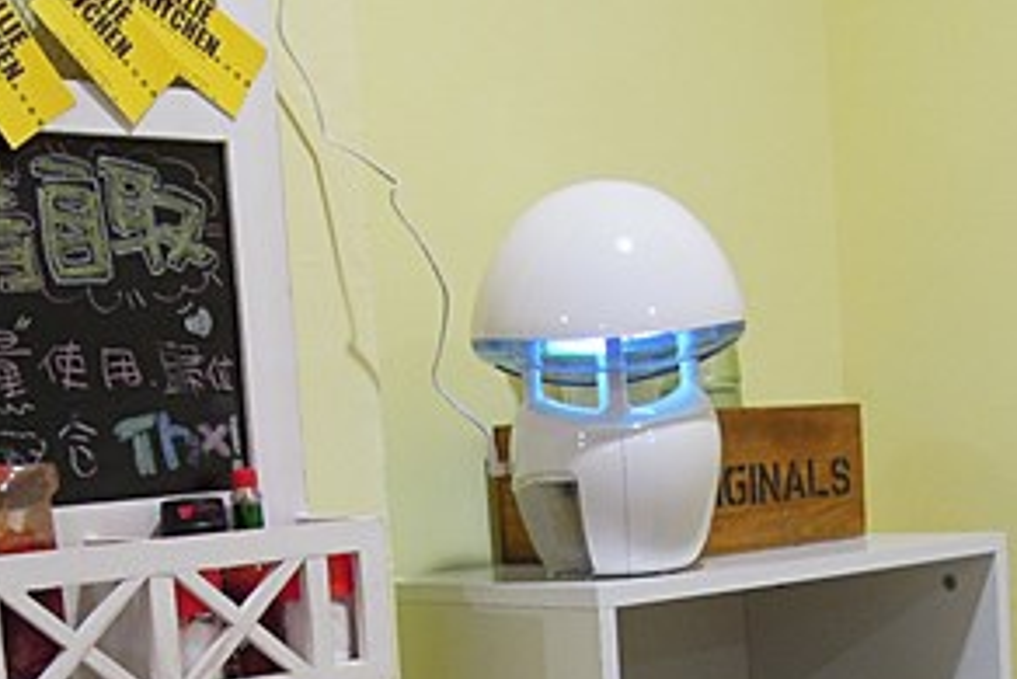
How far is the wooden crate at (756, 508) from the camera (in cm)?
124.6
